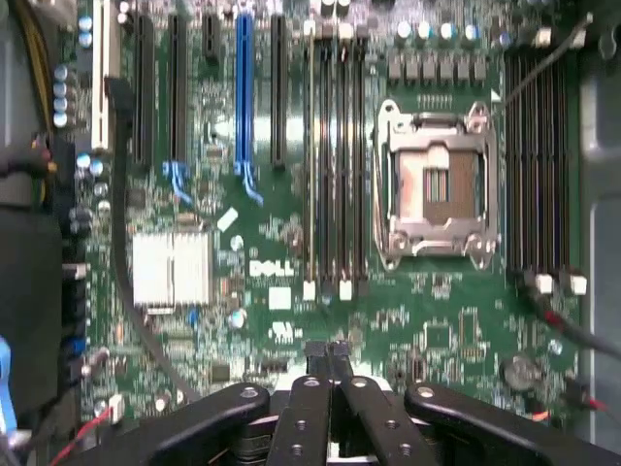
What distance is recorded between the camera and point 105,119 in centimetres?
21.9

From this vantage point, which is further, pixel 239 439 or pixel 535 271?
pixel 535 271

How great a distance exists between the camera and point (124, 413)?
0.231 meters

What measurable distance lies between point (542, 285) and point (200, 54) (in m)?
0.246

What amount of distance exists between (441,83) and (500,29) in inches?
2.05

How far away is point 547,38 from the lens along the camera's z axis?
21.8 cm

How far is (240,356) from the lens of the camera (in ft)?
0.761

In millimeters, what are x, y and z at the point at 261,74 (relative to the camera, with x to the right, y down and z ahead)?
(-30, -101, 234)

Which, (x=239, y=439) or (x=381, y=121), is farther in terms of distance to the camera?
(x=381, y=121)

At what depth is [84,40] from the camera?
22.4 centimetres

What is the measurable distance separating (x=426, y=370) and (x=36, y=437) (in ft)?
0.709

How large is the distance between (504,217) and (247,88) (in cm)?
17.6

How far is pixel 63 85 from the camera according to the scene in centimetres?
22.4

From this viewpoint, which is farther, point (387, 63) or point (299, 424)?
point (387, 63)

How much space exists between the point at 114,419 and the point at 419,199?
0.226m

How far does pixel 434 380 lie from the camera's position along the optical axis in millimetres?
234

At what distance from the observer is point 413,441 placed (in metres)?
0.078

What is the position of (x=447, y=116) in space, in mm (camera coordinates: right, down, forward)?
(84, -73, 231)

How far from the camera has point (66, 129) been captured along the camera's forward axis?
0.754ft

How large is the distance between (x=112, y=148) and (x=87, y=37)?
6.8 cm

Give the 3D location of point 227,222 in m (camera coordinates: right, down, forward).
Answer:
(-0.050, -0.009, 0.233)
